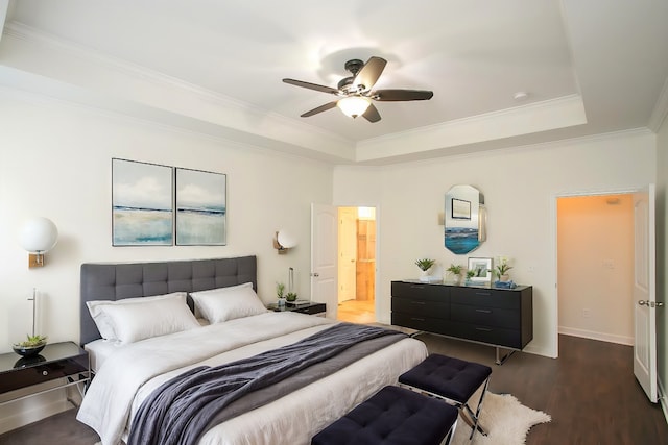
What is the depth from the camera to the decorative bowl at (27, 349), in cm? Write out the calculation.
Edges: (12, 348), (45, 346)
Real size across the line of sight ≈ 24.0 cm
Apparent size = sqrt((45 - 12)^2 + (348 - 346)^2) = 33 px
Focal length ≈ 370 px
Depth = focal length * real size / apparent size = 370 * 24.0 / 33 = 269.1 cm
